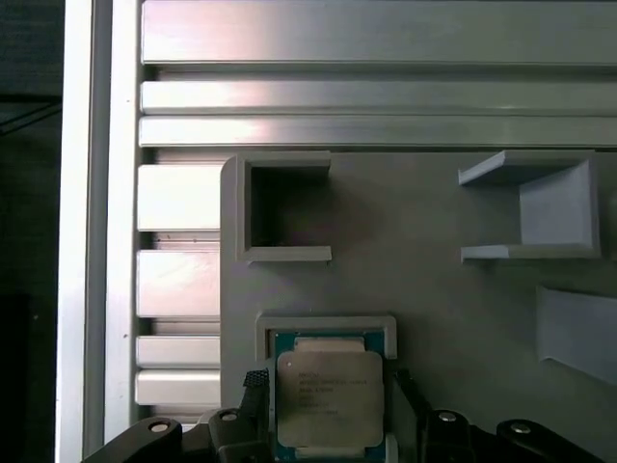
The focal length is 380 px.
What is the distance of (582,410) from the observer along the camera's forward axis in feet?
0.551

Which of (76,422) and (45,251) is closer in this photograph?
(76,422)

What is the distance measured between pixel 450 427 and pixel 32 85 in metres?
1.328

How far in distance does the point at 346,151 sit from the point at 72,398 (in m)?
0.171

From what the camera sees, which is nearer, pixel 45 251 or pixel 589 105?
pixel 589 105

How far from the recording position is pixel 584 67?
181mm

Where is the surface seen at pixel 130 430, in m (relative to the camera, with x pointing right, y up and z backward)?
(-0.048, -0.053, -0.103)

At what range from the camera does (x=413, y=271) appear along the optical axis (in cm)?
17.0

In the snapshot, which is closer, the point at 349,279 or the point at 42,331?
the point at 349,279

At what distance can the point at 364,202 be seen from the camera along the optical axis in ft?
0.563

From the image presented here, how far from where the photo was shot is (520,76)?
0.181m

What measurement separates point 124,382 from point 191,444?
9.2cm

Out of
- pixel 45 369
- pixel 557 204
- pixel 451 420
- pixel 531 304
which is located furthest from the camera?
pixel 45 369

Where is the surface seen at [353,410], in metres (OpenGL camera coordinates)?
(0.019, -0.070, -0.152)

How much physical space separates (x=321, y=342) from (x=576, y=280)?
119mm

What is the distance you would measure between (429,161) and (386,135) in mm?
24

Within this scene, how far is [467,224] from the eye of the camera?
0.561 ft

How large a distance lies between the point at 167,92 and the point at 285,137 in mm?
61

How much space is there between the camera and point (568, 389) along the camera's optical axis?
0.552 ft

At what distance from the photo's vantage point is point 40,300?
1010 mm

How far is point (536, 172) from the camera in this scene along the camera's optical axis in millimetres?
146

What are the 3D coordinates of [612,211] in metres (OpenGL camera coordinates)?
(0.139, 0.011, -0.171)

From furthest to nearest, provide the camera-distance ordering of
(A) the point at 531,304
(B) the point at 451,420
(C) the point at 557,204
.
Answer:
1. (A) the point at 531,304
2. (C) the point at 557,204
3. (B) the point at 451,420
